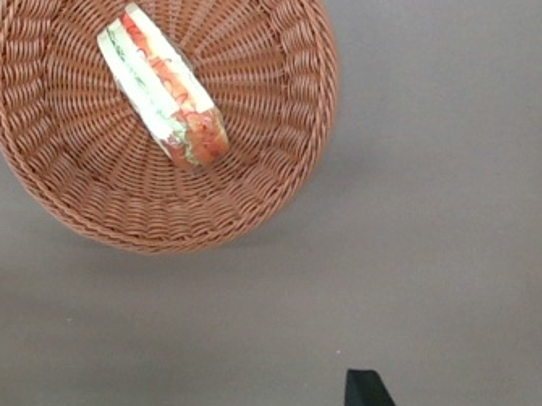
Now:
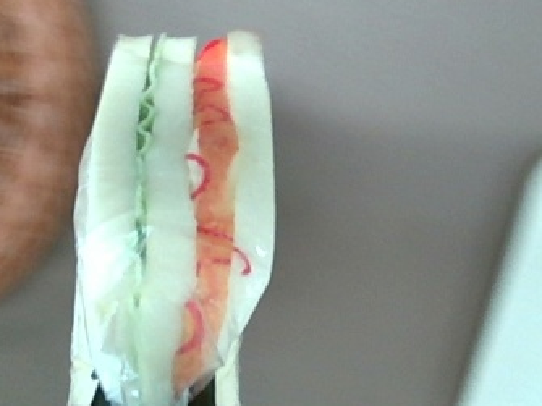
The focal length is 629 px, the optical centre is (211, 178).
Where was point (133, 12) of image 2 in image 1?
[340, 16]
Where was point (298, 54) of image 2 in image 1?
[439, 22]
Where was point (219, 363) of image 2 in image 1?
moved
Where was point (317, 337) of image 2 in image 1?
[475, 194]
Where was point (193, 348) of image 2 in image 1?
moved
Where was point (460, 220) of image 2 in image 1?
out of view
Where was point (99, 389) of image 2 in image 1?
on the gripper
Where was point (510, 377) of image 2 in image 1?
out of view
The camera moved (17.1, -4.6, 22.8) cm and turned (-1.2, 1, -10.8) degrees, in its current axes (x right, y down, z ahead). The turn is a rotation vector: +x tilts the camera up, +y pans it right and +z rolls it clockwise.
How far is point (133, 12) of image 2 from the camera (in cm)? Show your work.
In image 1: (340, 16)
Lens distortion: small
Corrected for the turn = (340, 16) rotated by (1.2, -1, 10.8) degrees = (359, 29)
Shift in x = 359 - 133 = 226 px
Pixels from centre = 359 - 211 = 148 px
Depth = (focal length * move right - pixels from centre * move ahead) / shift = (629 * 17.1 - 148 * 22.8) / 226 = (10755.9 - 3374.4) / 226 = 7381.5 / 226 = 32.7 cm
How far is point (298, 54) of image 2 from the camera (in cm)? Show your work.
In image 1: (439, 22)
Lens distortion: small
Corrected for the turn = (439, 22) rotated by (1.2, -1, 10.8) degrees = (454, 54)
Shift in x = 454 - 298 = 156 px
Pixels from centre = 454 - 211 = 243 px
Depth = (focal length * move right - pixels from centre * move ahead) / shift = (629 * 17.1 - 243 * 22.8) / 156 = (10755.9 - 5540.4) / 156 = 5215.5 / 156 = 33.4 cm
